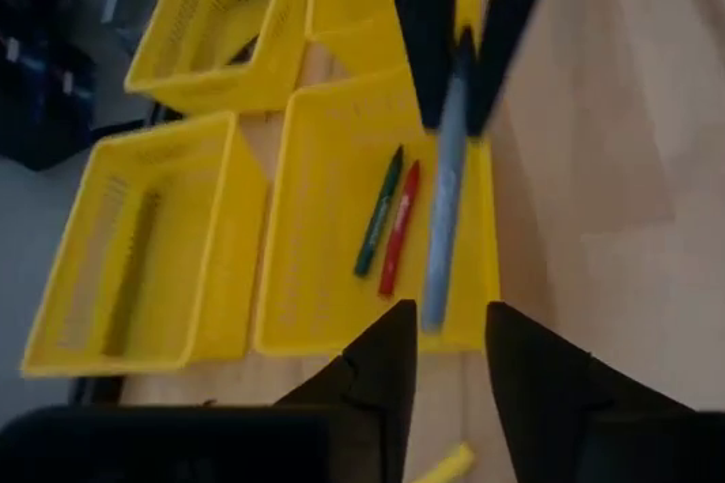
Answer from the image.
| the yellow bin at (146,308) L/R | left |
| end effector to the yellow bin at (146,308) axial | 166 mm |
